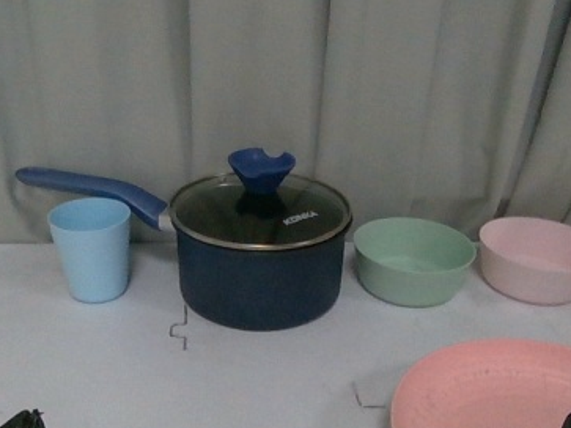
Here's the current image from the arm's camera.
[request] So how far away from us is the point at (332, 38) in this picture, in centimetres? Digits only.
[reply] 58.6
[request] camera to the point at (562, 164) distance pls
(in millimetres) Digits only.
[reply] 685
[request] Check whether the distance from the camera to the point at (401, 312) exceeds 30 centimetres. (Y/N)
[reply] Y
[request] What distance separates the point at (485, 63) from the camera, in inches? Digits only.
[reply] 24.7
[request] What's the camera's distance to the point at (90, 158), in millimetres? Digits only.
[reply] 626
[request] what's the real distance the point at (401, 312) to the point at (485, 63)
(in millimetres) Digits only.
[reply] 248
